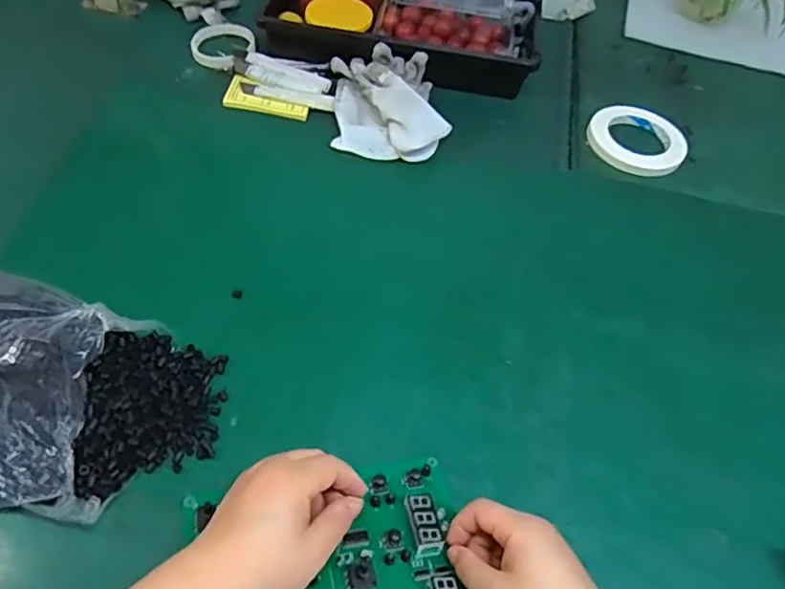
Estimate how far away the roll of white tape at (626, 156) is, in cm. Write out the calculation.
Endpoints: (591, 118), (682, 164)
Physical span ≈ 12.6 cm
Span in pixels = √((682 - 591)² + (164 - 118)²) = 102 px
Focal length ≈ 590 px
Depth = focal length · physical span / span in pixels = 590 · 12.6 / 102 = 72.9 cm
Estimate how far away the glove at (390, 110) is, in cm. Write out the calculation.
Endpoints: (338, 126), (452, 126)
Physical span ≈ 14.1 cm
Span in pixels = 452 - 338 = 114 px
Depth = focal length · physical span / span in pixels = 590 · 14.1 / 114 = 73.0 cm
